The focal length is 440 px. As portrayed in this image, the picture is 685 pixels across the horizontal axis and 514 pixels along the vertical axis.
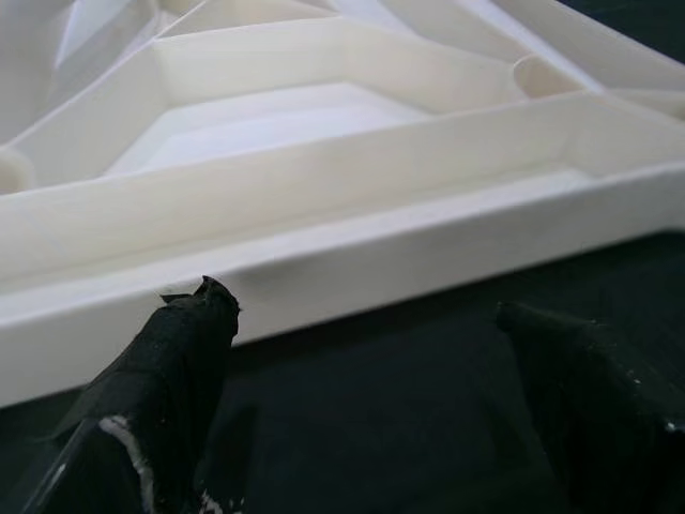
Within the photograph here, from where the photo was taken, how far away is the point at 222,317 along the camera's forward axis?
89mm

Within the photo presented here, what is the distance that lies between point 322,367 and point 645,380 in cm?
9.2

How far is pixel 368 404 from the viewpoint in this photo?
130mm

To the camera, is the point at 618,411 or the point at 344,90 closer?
the point at 618,411

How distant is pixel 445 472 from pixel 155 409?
0.278ft

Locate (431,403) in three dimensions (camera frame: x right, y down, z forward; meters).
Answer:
(0.026, 0.043, 0.130)

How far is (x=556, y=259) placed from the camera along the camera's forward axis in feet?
0.53

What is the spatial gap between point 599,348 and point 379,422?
7.3 cm

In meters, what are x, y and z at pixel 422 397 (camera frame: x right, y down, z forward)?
(0.023, 0.042, 0.131)

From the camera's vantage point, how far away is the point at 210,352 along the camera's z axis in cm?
8.2

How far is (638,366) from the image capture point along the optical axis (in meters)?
0.07

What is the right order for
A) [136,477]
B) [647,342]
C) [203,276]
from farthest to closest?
[647,342] → [203,276] → [136,477]

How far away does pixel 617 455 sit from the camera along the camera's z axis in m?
0.06

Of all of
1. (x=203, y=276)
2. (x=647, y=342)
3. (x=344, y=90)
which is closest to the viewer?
(x=203, y=276)

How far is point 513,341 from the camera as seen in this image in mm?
96

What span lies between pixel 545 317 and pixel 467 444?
53 mm

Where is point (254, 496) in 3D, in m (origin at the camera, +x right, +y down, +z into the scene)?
(-0.024, 0.062, 0.114)

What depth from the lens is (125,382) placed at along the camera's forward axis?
62 mm

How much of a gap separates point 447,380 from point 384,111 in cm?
15.4

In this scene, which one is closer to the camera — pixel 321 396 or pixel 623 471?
pixel 623 471

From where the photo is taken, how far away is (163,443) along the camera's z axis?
0.06 m

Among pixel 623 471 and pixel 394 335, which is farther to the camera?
pixel 394 335
